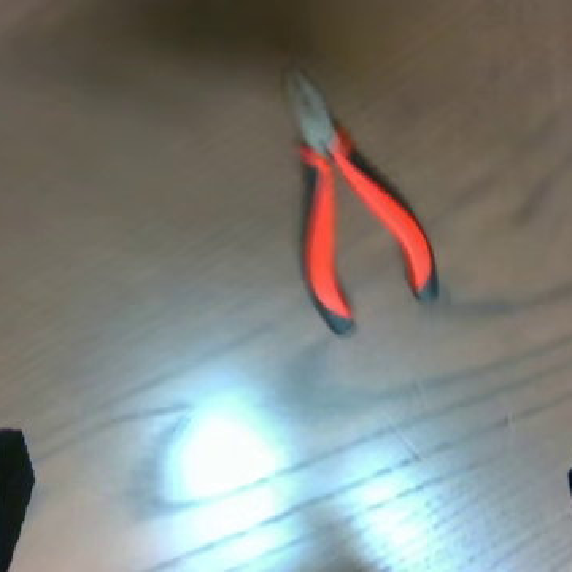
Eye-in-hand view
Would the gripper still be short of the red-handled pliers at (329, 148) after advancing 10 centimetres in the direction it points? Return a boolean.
true

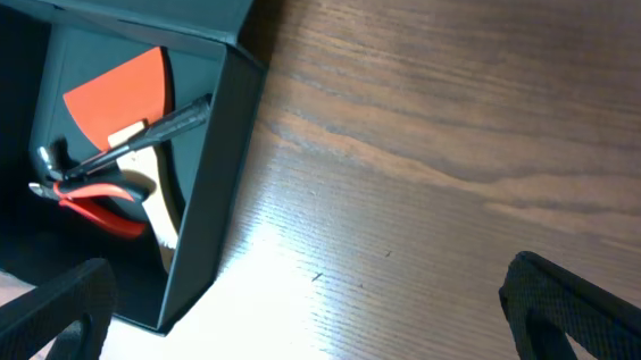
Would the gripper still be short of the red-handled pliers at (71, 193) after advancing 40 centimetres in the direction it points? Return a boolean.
false

